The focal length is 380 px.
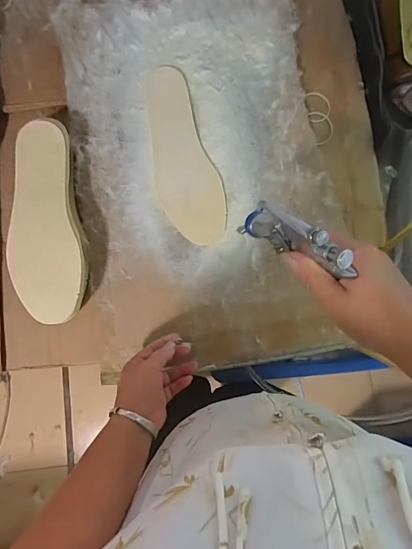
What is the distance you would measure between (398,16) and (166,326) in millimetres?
581

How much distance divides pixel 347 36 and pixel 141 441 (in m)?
0.675

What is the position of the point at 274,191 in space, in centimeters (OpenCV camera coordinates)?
(10.0, -12.2, 55.2)

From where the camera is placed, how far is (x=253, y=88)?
569 mm

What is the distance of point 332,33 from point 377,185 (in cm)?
26.6

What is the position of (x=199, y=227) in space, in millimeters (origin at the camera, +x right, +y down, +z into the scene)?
(-9, -67, 544)

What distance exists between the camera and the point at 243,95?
56.7cm

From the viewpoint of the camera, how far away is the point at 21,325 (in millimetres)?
543

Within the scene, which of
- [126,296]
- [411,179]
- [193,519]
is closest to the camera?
[193,519]

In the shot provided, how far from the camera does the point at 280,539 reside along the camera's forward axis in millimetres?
187

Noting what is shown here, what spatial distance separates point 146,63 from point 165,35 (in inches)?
2.03

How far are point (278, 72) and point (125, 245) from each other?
13.78 inches

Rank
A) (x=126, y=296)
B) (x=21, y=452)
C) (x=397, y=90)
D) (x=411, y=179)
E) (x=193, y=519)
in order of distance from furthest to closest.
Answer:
(x=21, y=452) > (x=397, y=90) > (x=411, y=179) > (x=126, y=296) > (x=193, y=519)

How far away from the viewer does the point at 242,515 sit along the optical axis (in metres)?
0.199

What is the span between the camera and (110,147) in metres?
0.551

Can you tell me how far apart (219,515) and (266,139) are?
19.55 inches

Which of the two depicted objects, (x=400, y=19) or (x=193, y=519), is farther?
(x=400, y=19)

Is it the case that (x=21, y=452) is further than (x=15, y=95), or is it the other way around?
(x=21, y=452)

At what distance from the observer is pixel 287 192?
551 millimetres

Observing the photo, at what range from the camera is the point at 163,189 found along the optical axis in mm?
546

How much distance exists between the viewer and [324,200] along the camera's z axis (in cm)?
55.0

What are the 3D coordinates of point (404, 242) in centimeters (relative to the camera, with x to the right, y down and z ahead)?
(32.8, -5.3, 62.3)
